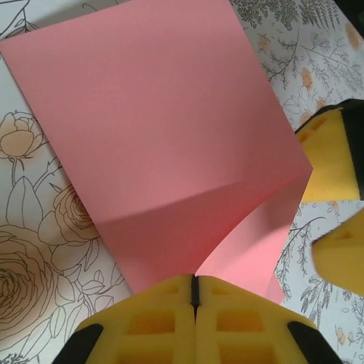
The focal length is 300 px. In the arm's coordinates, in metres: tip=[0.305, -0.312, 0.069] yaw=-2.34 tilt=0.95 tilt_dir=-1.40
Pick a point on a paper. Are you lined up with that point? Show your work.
Paper: at (163, 136)
Spot straight below the gripper: (123, 283)
Gap right in the picture ≈ 0.003 m
Gap up in the picture ≈ 0.063 m
Picture right, in the arm's axes = (cos(yaw), sin(yaw)) = (cos(-2.34), sin(-2.34)) = (-0.696, -0.718)
Picture up, in the arm's axes = (-sin(yaw), cos(yaw)) = (0.718, -0.696)
Move = gap right · picture right + gap up · picture up = 0.003 · (-0.696, -0.718) + 0.063 · (0.718, -0.696) = (0.043, -0.046) m
Goal = tip + move = (0.305, -0.312) + (0.043, -0.046) = (0.348, -0.358) m
Length of the move = √(0.043² + (-0.046)²) = 0.063 m
Lined up (within 0.02 m)? 0.063 ≥ 0.02, so no
